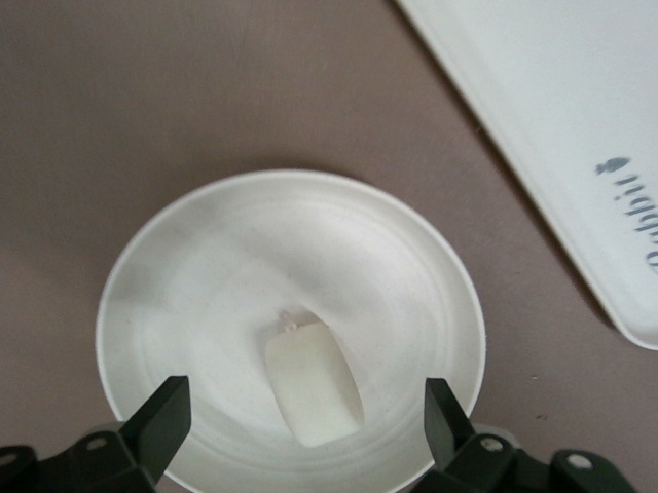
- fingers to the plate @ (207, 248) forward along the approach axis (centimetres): 4.1
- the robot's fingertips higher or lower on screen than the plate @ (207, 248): lower
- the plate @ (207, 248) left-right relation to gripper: left
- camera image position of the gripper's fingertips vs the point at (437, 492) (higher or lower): higher
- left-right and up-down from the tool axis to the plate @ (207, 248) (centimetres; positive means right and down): (-5.2, -6.0)
